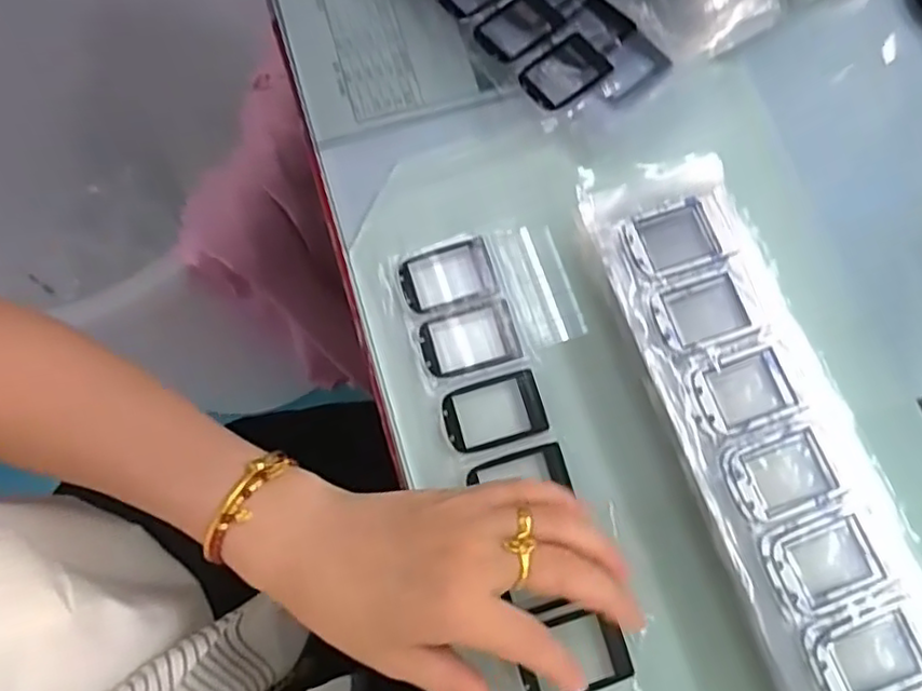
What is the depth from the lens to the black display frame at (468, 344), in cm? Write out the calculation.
Edge pixels: (422, 354), (512, 328)
Physical span across the line of sight: about 5.0 cm
Span in the image = sqrt((512 - 422)^2 + (354 - 328)^2) = 94 px
Focal length: about 680 px
Depth = focal length * physical span / span in the image = 680 * 5.0 / 94 = 36.2 cm
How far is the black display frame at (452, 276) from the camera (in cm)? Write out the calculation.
Edge pixels: (402, 291), (490, 263)
Physical span across the line of sight: about 5.1 cm
Span in the image = sqrt((490 - 402)^2 + (291 - 263)^2) = 92 px
Depth = focal length * physical span / span in the image = 680 * 5.1 / 92 = 37.7 cm
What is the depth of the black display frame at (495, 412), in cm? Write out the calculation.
Edge pixels: (445, 428), (540, 399)
Physical span across the line of sight: about 5.2 cm
Span in the image = sqrt((540 - 445)^2 + (428 - 399)^2) = 99 px
Depth = focal length * physical span / span in the image = 680 * 5.2 / 99 = 35.7 cm
